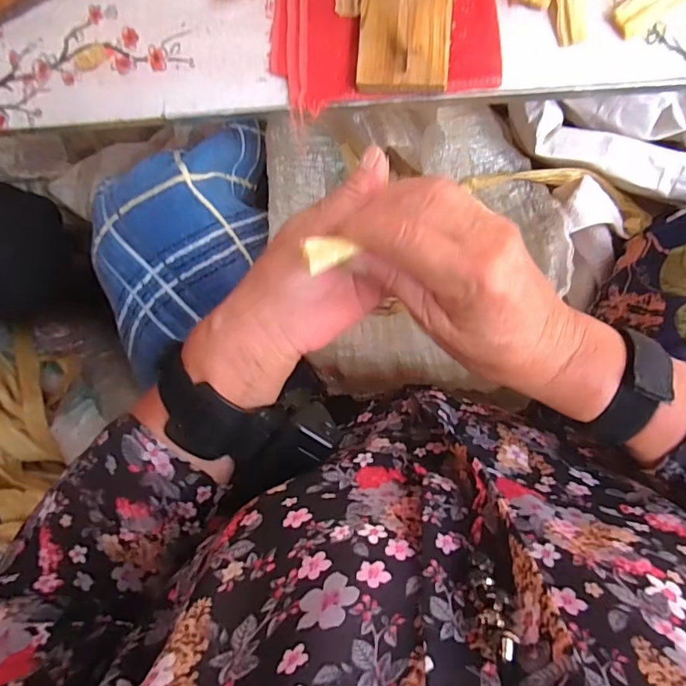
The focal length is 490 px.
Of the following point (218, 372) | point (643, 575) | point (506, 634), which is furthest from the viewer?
point (218, 372)

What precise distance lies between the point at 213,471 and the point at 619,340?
9.19 inches

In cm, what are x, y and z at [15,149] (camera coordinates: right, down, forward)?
(-39.5, -24.0, 61.4)

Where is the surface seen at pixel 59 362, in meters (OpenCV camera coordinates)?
(-0.344, 0.020, 0.640)

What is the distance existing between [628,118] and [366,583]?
434 millimetres

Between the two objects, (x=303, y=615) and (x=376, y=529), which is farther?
(x=376, y=529)

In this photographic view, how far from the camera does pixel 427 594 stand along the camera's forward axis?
18.5cm

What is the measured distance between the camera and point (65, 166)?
0.617 m

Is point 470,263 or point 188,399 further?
point 188,399

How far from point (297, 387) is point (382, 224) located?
9.74 inches

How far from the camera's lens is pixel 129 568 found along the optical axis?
282mm

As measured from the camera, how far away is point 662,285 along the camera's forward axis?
33.1 centimetres

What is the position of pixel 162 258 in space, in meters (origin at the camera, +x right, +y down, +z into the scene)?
(-0.132, -0.065, 0.373)

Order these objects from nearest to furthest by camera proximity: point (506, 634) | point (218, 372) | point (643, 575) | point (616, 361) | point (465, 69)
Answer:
1. point (506, 634)
2. point (643, 575)
3. point (616, 361)
4. point (218, 372)
5. point (465, 69)

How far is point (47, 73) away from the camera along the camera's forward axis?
387 mm

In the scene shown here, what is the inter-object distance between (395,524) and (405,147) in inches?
13.27

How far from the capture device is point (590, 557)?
20.3 centimetres

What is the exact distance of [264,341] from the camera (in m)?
0.272

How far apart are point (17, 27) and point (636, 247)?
0.530m

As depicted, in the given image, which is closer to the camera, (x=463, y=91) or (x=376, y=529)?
(x=376, y=529)

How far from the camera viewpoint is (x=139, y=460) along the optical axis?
0.893 ft

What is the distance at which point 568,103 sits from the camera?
0.422m

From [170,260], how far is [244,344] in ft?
0.472
